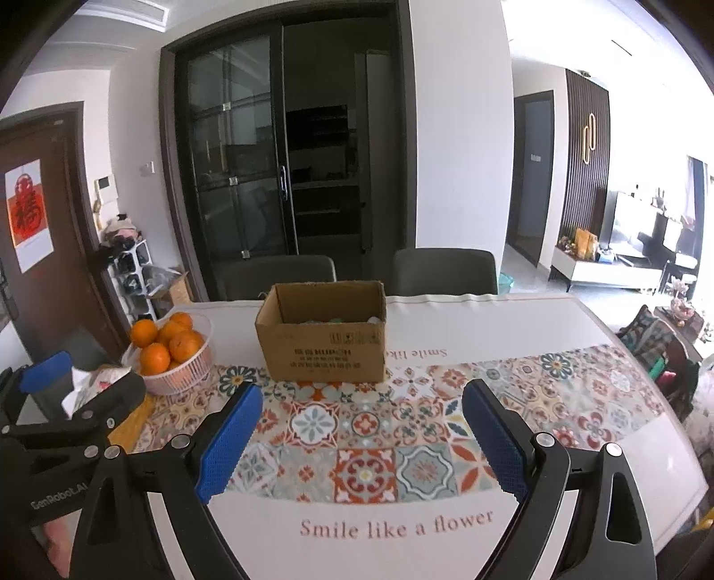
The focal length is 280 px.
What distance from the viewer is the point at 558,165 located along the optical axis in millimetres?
2002

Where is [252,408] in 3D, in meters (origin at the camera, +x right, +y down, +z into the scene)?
(-0.046, 0.043, 0.105)

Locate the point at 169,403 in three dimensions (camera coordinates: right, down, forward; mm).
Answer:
(-421, 210, 470)

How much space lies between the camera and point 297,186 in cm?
311.6

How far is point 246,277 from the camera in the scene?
2.718 ft

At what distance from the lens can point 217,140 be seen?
1314 mm

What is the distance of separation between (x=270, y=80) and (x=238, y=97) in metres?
0.23

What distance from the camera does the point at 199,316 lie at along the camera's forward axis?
641mm

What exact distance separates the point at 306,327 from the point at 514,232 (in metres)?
3.88

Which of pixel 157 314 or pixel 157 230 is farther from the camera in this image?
pixel 157 314

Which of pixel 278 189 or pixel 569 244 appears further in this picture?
pixel 569 244

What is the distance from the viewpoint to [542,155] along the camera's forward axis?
7.792ft

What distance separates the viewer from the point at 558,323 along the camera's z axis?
65.9cm

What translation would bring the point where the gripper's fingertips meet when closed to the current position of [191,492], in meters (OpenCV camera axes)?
(-0.048, 0.014, -0.077)

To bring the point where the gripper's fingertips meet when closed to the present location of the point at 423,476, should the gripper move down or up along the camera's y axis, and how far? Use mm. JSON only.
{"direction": "down", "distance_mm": 223}

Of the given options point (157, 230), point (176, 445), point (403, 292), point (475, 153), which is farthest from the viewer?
point (157, 230)

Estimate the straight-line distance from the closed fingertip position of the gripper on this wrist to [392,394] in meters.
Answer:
0.41

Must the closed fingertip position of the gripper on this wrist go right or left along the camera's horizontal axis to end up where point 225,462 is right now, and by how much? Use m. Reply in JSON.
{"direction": "left", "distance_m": 0.049}

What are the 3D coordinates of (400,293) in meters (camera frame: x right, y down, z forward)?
(0.121, -0.044, 0.851)

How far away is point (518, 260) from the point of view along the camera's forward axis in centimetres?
293.5

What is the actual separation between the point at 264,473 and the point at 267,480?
0.01 metres

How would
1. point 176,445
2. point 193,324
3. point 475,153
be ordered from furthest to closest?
point 475,153 > point 193,324 > point 176,445

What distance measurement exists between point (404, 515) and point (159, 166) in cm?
207.1

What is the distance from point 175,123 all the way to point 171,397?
1750mm

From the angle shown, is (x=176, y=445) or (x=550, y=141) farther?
(x=550, y=141)

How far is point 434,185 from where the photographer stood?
139.0 centimetres

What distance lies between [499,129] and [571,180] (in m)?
1.51
